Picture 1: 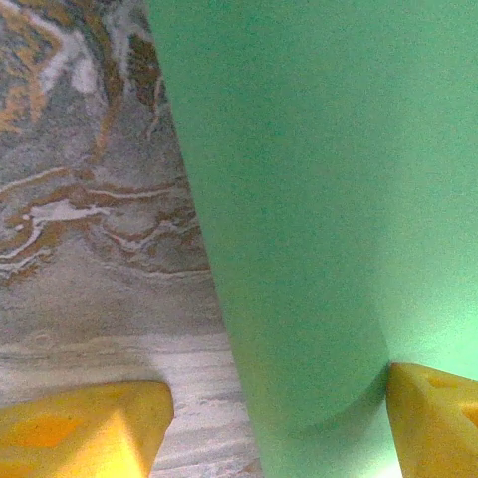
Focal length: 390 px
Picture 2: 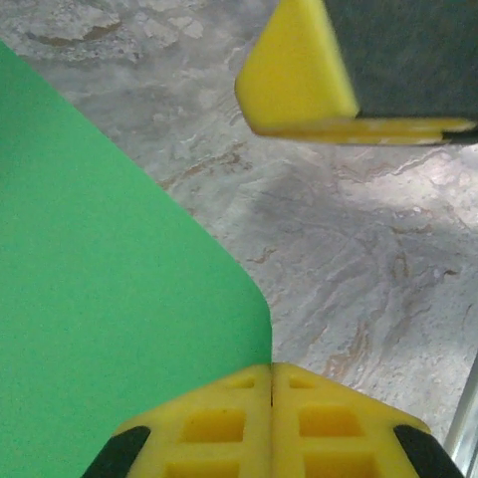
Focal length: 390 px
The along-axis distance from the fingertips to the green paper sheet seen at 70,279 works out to 5.3 centimetres.
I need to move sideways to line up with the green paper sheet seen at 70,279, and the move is 7.3 centimetres left.
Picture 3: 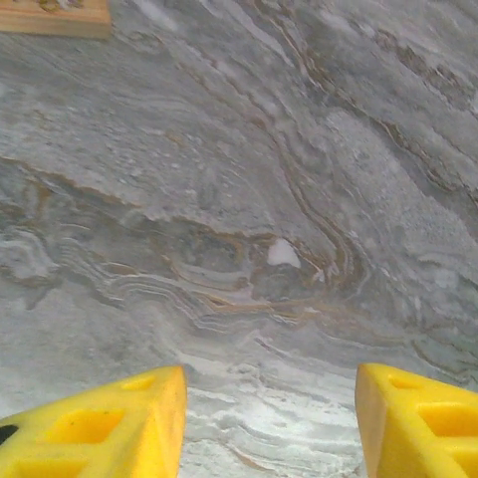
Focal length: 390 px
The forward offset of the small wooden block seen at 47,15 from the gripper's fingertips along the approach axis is 17.4 centimetres.
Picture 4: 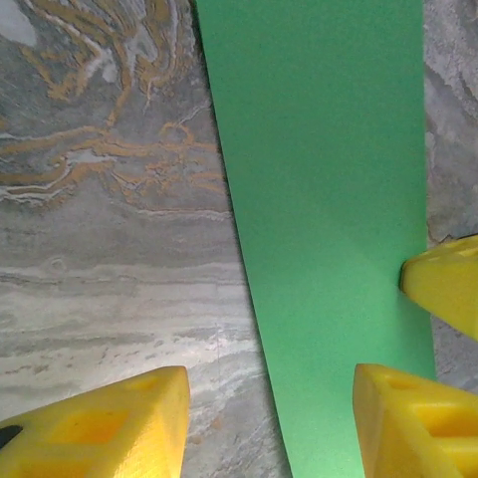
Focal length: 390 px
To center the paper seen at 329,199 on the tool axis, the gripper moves 2.2 centimetres right and 2.3 centimetres up.
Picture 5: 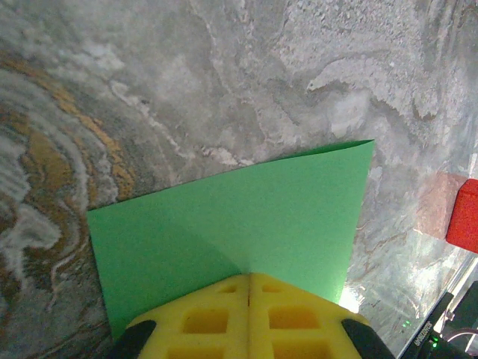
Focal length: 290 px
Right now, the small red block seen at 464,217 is 26.6 centimetres from the gripper tips.
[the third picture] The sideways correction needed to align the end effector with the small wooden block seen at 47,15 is 12.2 centimetres left.
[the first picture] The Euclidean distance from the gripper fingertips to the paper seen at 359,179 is 5.3 centimetres.
